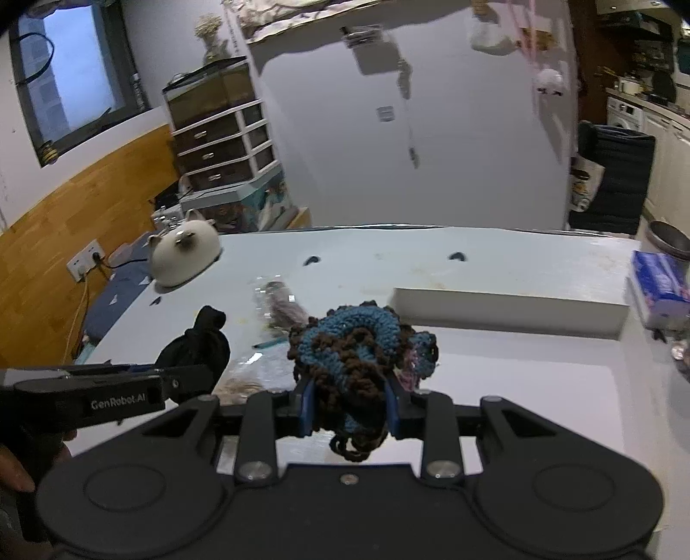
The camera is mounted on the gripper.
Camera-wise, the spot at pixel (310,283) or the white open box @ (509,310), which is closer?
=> the white open box @ (509,310)
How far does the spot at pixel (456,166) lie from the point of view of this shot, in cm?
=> 105.4 cm
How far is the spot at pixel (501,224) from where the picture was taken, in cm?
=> 113.6 cm
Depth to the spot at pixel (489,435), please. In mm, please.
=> 73 mm
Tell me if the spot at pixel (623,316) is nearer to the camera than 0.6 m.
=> yes
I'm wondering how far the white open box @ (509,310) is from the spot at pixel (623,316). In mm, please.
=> 163 mm
